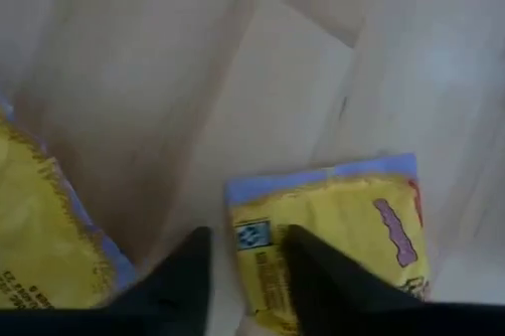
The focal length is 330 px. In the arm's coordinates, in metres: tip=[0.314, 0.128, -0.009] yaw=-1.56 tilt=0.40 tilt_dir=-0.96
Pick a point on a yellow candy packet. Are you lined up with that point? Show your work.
Yellow candy packet: pixel (351, 201)
Spot straight below the gripper: (242, 238)
Offset right in the image: about 0.037 m
Offset up in the image: about 0.012 m
Image right, in the arm's axes = (cos(yaw), sin(yaw)) = (cos(-1.56), sin(-1.56)) = (0.011, -1.000)
Image up, in the arm's axes = (-sin(yaw), cos(yaw)) = (1.000, 0.011)
Move = offset right * image right + offset up * image up = 0.037 * (0.011, -1.000) + 0.012 * (1.000, 0.011) = (0.012, -0.037) m
Target = tip + move = (0.314, 0.128) + (0.012, -0.037) = (0.326, 0.091) m
Length of the move = sqrt(0.012^2 + (-0.037)^2) = 0.039 m
Lined up (within 0.02 m)? 0.039 >= 0.02, so no
